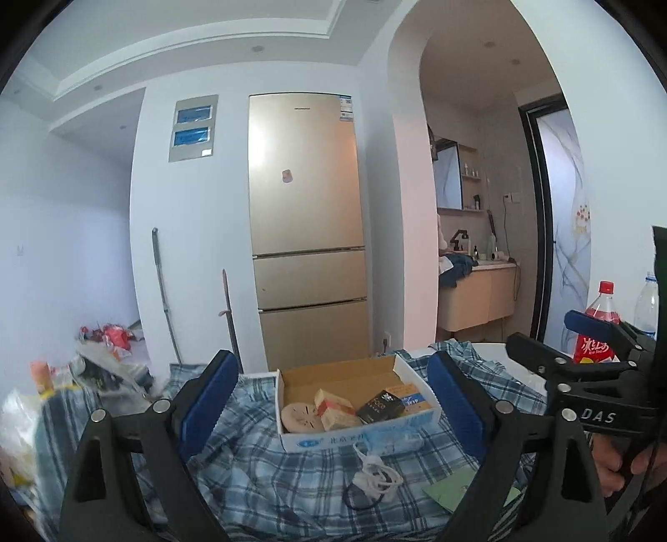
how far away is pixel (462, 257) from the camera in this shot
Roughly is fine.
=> 142 centimeters.
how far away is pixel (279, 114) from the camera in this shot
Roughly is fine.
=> 101 centimeters.
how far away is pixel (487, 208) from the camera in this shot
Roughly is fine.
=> 194 centimeters.
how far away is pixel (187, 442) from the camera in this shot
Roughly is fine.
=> 6 centimeters.
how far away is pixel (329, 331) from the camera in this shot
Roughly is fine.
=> 121 centimeters.
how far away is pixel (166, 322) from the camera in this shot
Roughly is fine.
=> 148 centimeters.
